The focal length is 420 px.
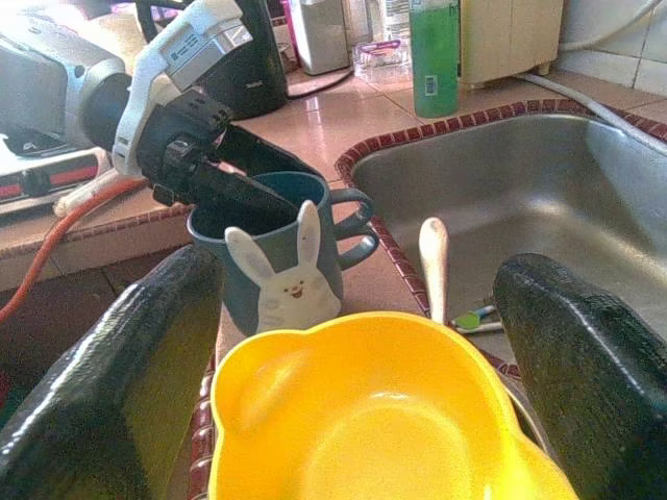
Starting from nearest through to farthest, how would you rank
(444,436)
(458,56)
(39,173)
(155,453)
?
(155,453)
(444,436)
(458,56)
(39,173)

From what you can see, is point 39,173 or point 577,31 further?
point 39,173

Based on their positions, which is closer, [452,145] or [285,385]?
[285,385]

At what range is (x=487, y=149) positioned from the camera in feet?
1.90

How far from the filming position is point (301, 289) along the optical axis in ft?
0.78

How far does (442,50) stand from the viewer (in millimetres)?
531

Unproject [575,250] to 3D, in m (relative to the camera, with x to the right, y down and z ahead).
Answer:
(0.311, 0.009, 0.542)

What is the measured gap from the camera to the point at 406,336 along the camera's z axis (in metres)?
0.17

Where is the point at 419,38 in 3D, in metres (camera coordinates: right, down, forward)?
(0.106, -0.260, 0.531)

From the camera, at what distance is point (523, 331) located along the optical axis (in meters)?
0.09

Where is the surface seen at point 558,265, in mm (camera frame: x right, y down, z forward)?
(45, 4, 86)

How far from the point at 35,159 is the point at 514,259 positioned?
88.0cm

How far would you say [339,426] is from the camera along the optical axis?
187 millimetres

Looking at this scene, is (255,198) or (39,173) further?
(39,173)

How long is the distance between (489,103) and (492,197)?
0.13m

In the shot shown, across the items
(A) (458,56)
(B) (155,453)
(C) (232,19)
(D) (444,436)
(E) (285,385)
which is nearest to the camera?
(B) (155,453)

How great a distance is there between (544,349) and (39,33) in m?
0.30

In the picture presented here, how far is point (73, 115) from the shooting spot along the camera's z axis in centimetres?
25.1

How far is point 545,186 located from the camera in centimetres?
58.9

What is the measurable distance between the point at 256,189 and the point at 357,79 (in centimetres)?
65.0

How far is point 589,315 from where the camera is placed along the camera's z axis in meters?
0.07

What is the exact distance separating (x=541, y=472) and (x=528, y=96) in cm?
57.8
